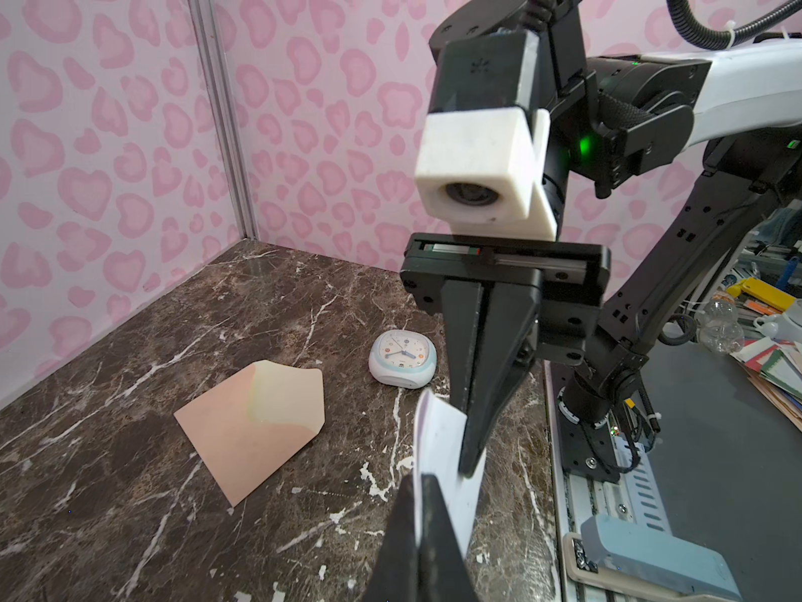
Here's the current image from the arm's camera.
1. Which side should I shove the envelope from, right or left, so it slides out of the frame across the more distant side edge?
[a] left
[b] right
a
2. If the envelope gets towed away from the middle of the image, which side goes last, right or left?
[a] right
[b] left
a
